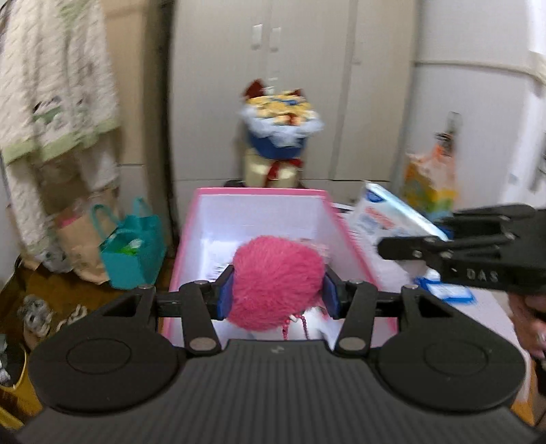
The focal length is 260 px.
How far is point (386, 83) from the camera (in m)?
0.98
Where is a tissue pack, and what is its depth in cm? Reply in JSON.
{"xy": [386, 219], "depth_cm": 18.6}
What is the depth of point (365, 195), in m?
0.19
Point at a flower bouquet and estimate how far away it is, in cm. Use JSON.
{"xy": [280, 137], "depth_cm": 73.5}
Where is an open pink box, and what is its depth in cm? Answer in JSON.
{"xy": [259, 195], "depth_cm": 40.4}
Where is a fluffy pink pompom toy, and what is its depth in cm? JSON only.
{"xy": [276, 280], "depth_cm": 13.2}
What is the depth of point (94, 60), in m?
0.65
